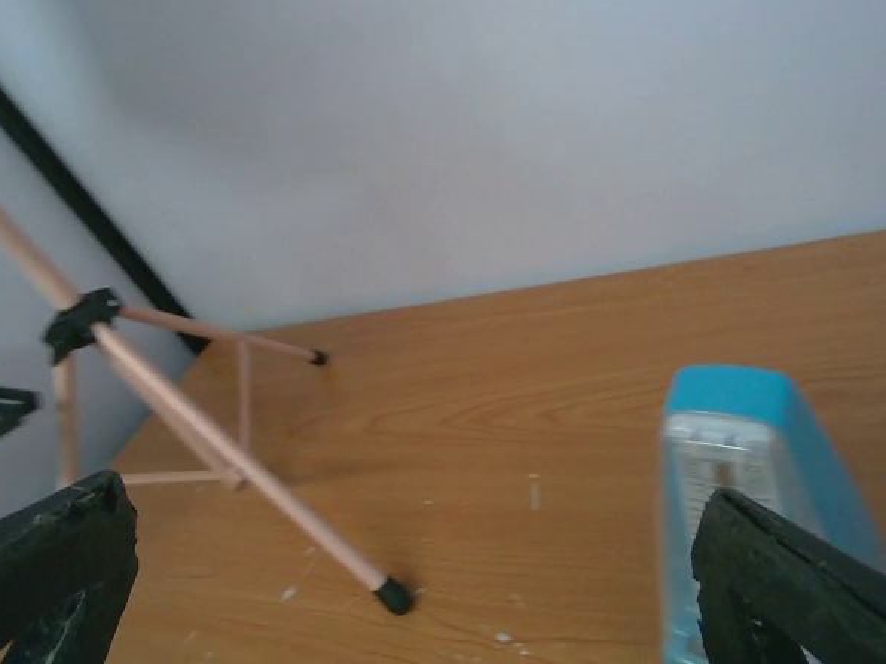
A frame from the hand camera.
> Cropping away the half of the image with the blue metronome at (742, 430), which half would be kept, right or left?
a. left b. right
a.
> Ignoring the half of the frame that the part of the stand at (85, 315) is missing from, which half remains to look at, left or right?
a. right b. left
b.
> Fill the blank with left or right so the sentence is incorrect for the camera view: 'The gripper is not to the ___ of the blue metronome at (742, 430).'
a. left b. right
a.
